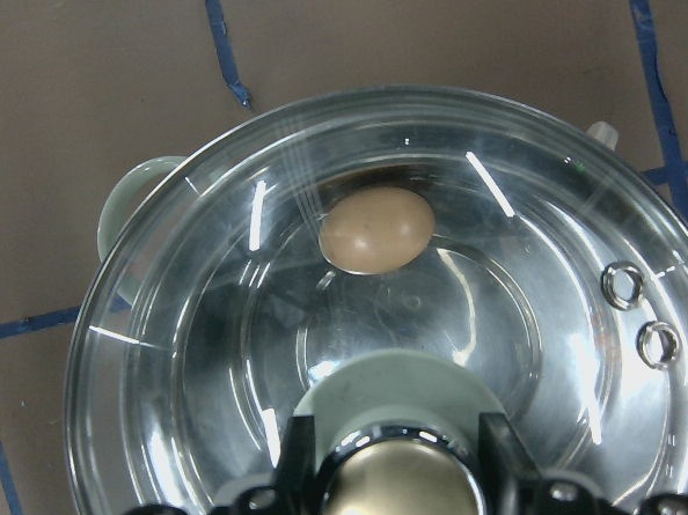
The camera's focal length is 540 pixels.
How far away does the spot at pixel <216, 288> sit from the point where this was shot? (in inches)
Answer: 9.3 in
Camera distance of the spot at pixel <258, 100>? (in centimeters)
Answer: 33.2 cm
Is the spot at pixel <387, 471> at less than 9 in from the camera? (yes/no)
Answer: yes
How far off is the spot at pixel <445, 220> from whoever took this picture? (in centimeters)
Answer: 25.3 cm
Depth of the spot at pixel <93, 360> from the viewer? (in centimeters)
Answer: 20.4 cm
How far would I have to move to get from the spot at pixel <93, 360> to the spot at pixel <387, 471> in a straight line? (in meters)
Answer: 0.126 m
